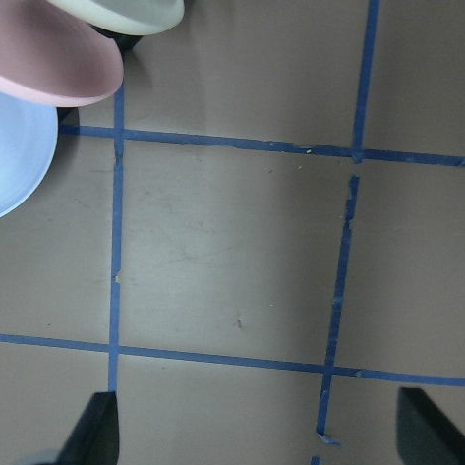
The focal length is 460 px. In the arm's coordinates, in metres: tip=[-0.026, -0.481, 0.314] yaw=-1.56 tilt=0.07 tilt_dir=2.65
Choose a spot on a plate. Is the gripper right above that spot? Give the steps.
Plate: pixel (24, 48)
Where the gripper would land: (242, 237)
Offset right in the picture ≈ -0.158 m
Offset up in the picture ≈ 0.167 m
Picture right, in the arm's axes = (cos(yaw), sin(yaw)) = (cos(-1.56), sin(-1.56)) = (0.011, -1.000)
Picture up, in the arm's axes = (-sin(yaw), cos(yaw)) = (1.000, 0.011)
Move = offset right * picture right + offset up * picture up = -0.158 * (0.011, -1.000) + 0.167 * (1.000, 0.011) = (0.165, 0.160) m
Goal = tip + move = (-0.026, -0.481) + (0.165, 0.160) = (0.139, -0.321) m
Distance to move = sqrt(0.165^2 + 0.160^2) = 0.230 m
Lined up (within 0.02 m)? 0.230 >= 0.02, so no
